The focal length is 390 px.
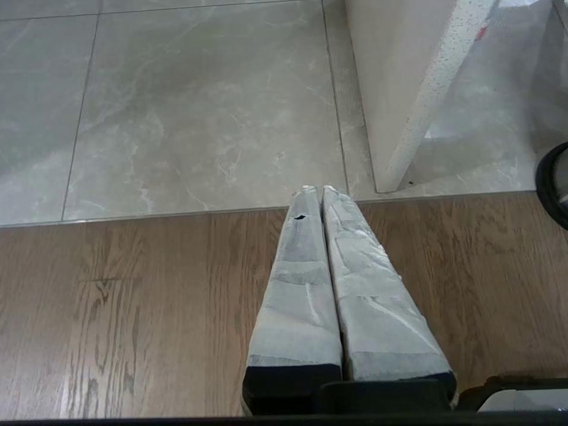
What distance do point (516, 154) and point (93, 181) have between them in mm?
923

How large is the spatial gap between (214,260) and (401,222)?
0.384m

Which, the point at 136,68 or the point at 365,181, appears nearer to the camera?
the point at 365,181

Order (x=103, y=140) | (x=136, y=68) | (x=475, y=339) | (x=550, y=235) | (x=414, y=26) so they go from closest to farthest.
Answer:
(x=414, y=26), (x=475, y=339), (x=550, y=235), (x=103, y=140), (x=136, y=68)

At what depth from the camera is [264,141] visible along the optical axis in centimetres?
86.8

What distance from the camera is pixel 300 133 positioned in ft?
2.871

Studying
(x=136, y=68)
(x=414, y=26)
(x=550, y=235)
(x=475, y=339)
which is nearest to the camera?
(x=414, y=26)

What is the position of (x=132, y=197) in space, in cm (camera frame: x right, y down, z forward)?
(-32.2, -3.1, 81.7)

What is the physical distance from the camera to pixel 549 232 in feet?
2.511

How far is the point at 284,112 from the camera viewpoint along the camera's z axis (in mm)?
900

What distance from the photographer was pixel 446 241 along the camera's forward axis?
76.4cm

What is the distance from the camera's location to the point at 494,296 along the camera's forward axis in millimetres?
719

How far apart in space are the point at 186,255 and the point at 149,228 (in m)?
0.100

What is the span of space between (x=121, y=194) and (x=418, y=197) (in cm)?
62.7

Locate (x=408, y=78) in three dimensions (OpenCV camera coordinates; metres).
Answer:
(0.178, -0.192, 0.553)

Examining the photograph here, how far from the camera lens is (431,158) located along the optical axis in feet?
2.750

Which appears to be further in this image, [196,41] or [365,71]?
[196,41]

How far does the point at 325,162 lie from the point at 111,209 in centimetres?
46.4

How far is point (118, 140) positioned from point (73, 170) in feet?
0.377

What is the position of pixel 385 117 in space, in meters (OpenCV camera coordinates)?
(0.183, -0.173, 0.699)

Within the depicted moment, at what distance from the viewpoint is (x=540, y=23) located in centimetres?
98.3

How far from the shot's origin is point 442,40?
1.442 feet

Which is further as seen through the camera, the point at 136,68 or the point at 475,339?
the point at 136,68
